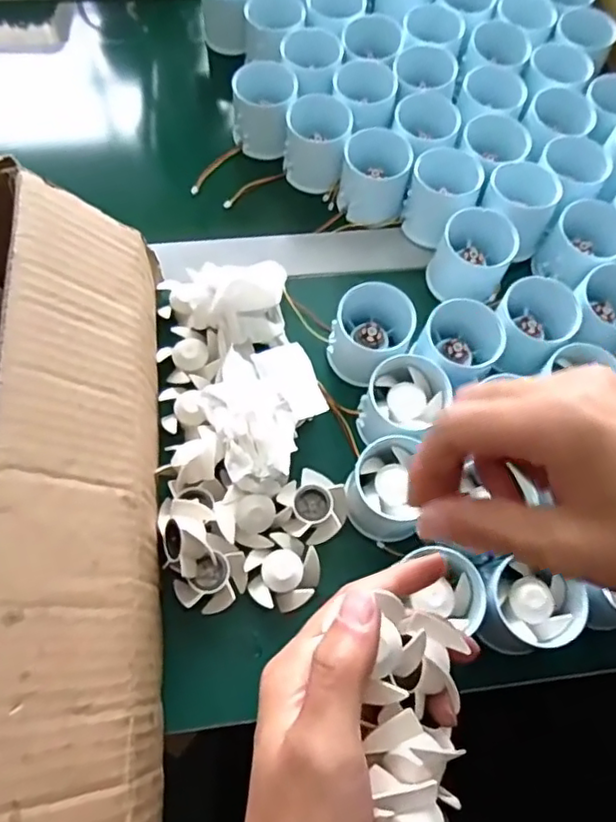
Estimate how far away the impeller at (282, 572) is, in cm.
36.5
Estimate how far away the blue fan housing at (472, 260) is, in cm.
44.5
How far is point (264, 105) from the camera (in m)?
0.474
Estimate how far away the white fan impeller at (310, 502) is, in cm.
38.4
